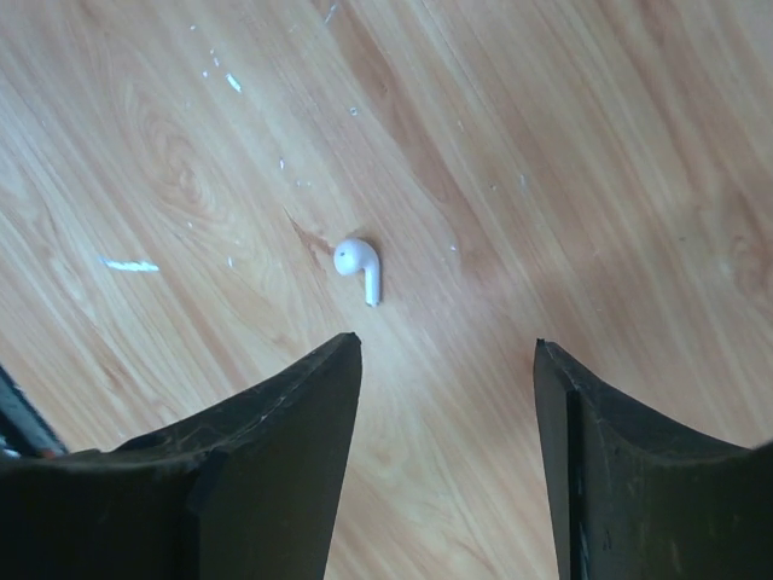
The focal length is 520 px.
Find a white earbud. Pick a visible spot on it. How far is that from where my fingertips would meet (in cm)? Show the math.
Where the fingertips would meet: pixel (445, 350), depth ≈ 14.9 cm
White earbud: pixel (355, 259), depth ≈ 22.0 cm
Forward = object depth - fingertip depth = 22.0 - 14.9 = 7.1 cm
Right of the fingertips ≈ -4.1 cm
Down from the fingertips ≈ -3.0 cm
Straight-line distance = sqrt(forward^2 + right^2 + down^2) = sqrt(7.1^2 + (-4.1)^2 + (-3.0)^2) = 8.7 cm
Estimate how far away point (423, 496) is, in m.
0.260
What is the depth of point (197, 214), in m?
0.237
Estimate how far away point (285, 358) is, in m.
0.251
